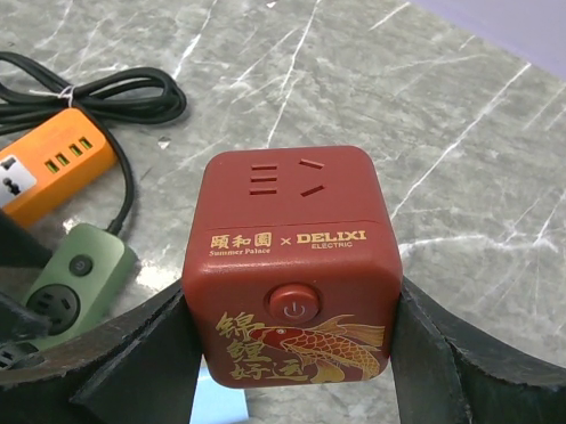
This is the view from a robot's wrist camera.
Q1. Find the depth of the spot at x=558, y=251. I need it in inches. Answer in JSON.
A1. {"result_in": 15.8}

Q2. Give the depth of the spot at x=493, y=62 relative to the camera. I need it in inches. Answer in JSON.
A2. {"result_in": 18.8}

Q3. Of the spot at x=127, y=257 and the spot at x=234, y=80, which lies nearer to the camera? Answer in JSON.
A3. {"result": "spot at x=127, y=257"}

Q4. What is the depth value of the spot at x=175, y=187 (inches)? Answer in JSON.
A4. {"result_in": 15.7}

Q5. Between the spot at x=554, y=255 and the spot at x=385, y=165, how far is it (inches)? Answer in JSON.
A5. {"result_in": 7.0}

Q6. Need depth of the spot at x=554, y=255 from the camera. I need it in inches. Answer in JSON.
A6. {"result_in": 15.7}

